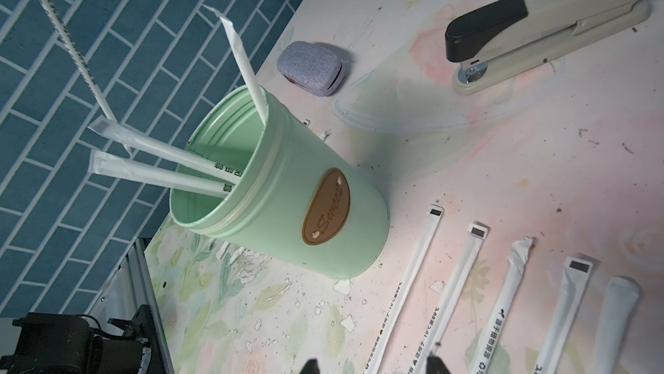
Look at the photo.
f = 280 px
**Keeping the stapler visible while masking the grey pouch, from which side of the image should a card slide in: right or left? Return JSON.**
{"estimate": "left"}

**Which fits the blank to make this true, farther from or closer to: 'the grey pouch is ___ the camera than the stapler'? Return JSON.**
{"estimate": "farther from"}

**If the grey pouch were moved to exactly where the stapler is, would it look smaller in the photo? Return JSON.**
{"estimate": "no"}

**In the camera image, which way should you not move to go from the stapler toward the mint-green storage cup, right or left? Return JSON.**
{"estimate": "right"}

